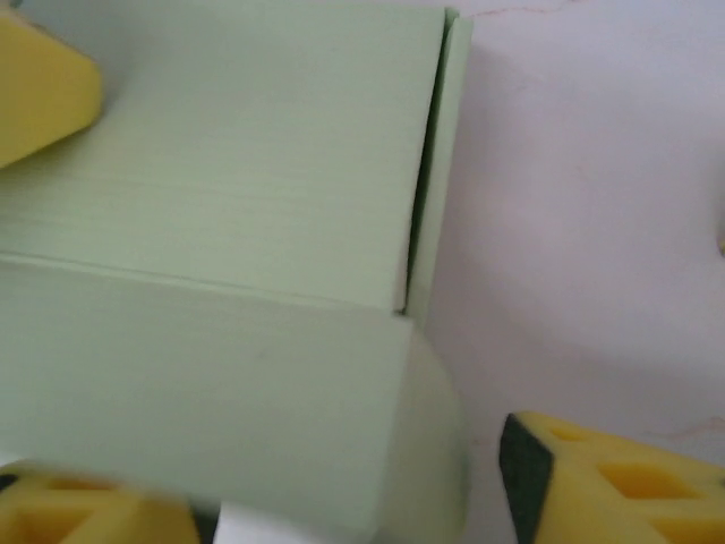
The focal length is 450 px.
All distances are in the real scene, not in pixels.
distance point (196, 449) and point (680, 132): 186 millimeters
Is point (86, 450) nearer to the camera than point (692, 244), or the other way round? Point (86, 450)
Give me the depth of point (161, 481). 61 millimeters
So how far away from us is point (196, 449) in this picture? 62 millimeters
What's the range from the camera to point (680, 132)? 159 millimeters
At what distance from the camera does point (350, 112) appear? 112 millimeters
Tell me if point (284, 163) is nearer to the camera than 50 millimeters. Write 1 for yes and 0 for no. 0
